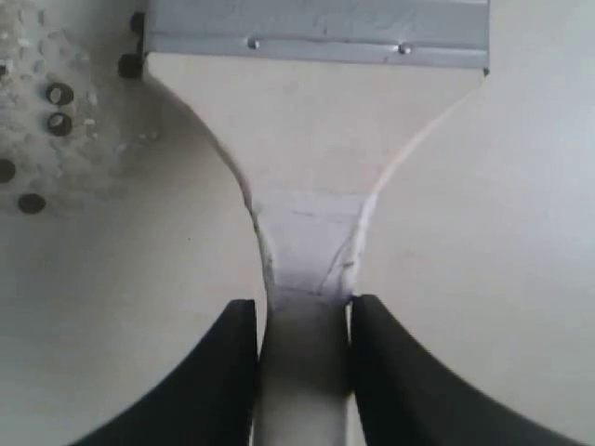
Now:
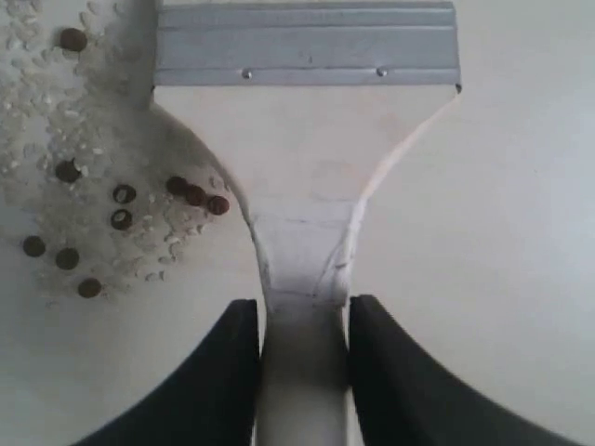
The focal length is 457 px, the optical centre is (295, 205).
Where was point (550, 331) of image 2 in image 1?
[534, 243]
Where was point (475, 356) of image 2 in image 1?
[455, 270]
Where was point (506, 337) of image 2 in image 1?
[488, 250]
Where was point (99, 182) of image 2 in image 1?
[29, 76]
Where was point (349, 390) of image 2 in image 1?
moved
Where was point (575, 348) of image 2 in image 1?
[558, 261]
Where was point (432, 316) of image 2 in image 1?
[412, 229]
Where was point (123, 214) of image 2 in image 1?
[60, 114]
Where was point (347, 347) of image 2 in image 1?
moved
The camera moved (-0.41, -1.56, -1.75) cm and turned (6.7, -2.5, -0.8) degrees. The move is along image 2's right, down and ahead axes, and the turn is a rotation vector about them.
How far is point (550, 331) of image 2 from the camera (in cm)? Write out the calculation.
Match in image 1: (534, 243)
Lens distortion: small
Without the rotation = (534, 243) rotated by (-6.7, 2.5, 0.8) degrees = (564, 303)
Shift in y = 303 − 331 = -28 px
Pixels from centre = 303 − 205 = 98 px
Depth = (focal length × move down − pixels from centre × move ahead) ÷ shift = (457 × (-1.56) − 98 × (-1.75)) ÷ (-28) = (-712.92 − (-171.5)) ÷ (-28) = -541.42 ÷ (-28) = 19.3 cm
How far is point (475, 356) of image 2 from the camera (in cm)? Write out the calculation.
Match in image 1: (455, 270)
Lens distortion: small
Without the rotation = (455, 270) rotated by (-6.7, 2.5, 0.8) degrees = (481, 330)
Shift in y = 330 − 356 = -26 px
Pixels from centre = 330 − 205 = 125 px
Depth = (focal length × move down − pixels from centre × move ahead) ÷ shift = (457 × (-1.56) − 125 × (-1.75)) ÷ (-26) = (-712.92 − (-218.75)) ÷ (-26) = -494.17 ÷ (-26) = 19.0 cm
